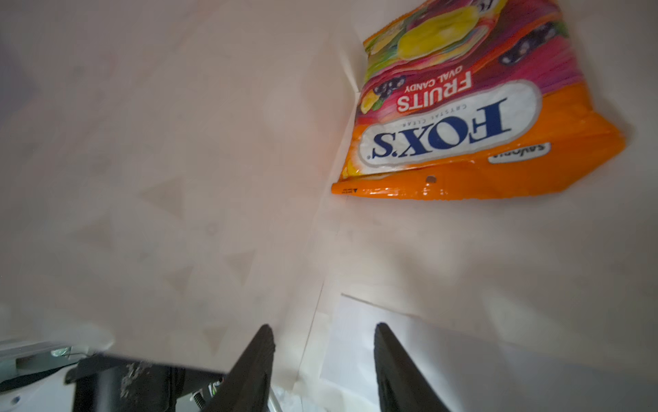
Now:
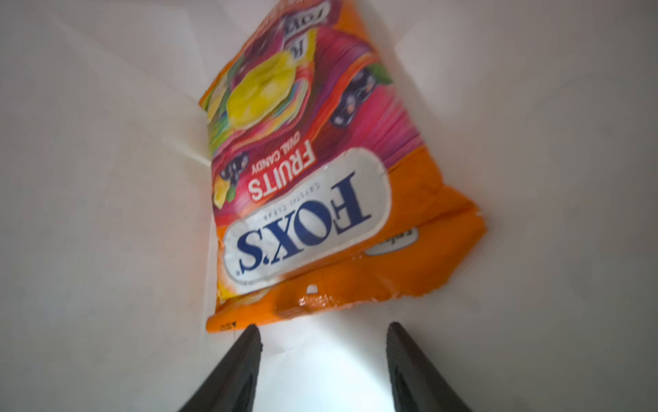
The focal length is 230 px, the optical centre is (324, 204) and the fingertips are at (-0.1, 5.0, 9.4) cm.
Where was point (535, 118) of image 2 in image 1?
out of view
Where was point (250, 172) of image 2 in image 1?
[403, 91]
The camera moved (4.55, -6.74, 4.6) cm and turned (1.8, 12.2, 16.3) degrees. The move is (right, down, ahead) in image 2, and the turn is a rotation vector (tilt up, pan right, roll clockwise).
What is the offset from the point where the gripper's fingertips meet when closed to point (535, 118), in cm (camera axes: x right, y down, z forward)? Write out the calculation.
Same point in image 1: out of view, so can't triangulate
Estimated depth ≈ 9.4 cm
Right of the camera ≈ 8.7 cm
Down from the camera ≈ -3.3 cm
From the fingertips = (right, down, depth) - fingertips = (8.7, -3.3, 9.4) - (-0.1, 5.0, 9.4) = (8.8, -8.3, 0.0) cm
Is that point where the fingertips would close? no
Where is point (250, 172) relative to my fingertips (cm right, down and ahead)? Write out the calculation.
Same point in image 1: (403, 91)
Lens distortion: small, but non-square pixels can throw off triangulation
Estimated depth ≈ 12.3 cm
Right of the camera = (x - centre x) × depth / focal length = (250 - 324) × 12.3 / 230 = -4.0 cm
Down from the camera = (y - centre y) × depth / focal length = (172 - 204) × 12.3 / 230 = -1.7 cm
From the fingertips = (right, down, depth) - fingertips = (-4.0, -1.7, 12.3) - (-0.1, 5.0, 9.4) = (-3.9, -6.7, 2.9) cm
Is that point where the fingertips would close? no
